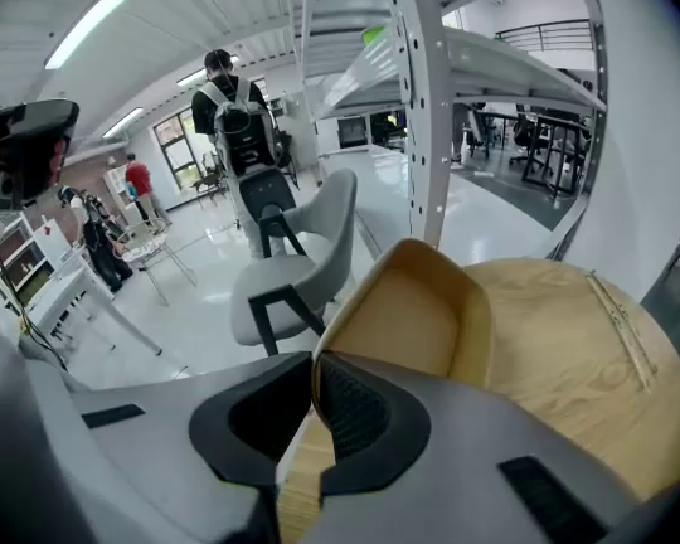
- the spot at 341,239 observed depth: 0.469 m
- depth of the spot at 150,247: 1.148 m
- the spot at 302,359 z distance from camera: 0.097 m
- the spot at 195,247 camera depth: 2.069 m
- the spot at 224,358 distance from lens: 1.017 m
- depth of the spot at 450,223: 0.550 m
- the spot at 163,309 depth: 1.337 m
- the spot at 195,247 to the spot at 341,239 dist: 2.478 m
